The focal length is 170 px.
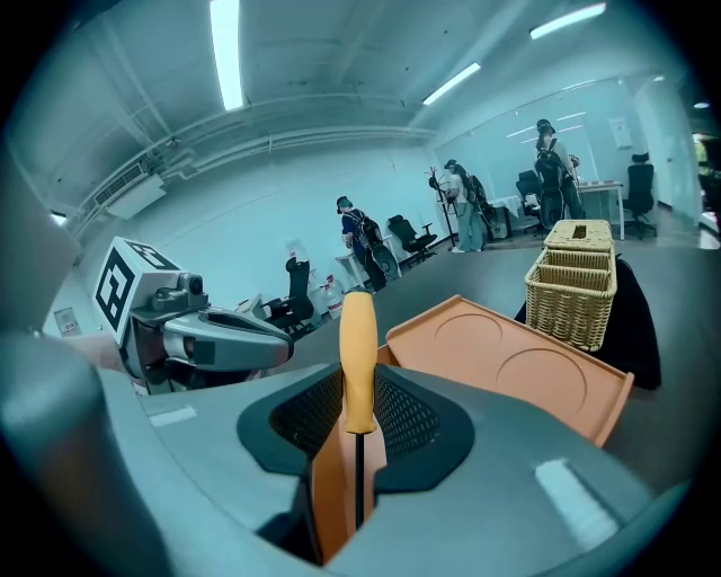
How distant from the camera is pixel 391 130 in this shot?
2.596m

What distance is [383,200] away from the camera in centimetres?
315.0

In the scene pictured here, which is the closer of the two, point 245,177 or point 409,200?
point 245,177

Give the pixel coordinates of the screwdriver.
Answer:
[358,349]

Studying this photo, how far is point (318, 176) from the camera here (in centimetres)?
261.0

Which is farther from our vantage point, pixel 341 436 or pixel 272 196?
pixel 272 196

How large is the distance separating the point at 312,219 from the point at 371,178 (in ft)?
4.720

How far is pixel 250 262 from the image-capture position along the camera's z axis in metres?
2.300

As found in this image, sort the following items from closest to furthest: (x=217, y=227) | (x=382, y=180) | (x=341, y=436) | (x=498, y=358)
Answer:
(x=498, y=358), (x=341, y=436), (x=217, y=227), (x=382, y=180)

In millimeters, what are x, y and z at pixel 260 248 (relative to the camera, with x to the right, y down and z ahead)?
(-1570, -520, 2350)

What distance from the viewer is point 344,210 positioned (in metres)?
2.277

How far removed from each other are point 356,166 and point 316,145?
2.755ft

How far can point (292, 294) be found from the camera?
206.4 cm

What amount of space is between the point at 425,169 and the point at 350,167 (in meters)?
1.915

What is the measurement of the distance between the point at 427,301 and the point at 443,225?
13.165 feet

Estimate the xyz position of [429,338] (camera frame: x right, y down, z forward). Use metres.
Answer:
(0.085, 0.072, 0.205)

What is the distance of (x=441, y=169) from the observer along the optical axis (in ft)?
11.500

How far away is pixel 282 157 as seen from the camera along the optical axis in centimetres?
231.7
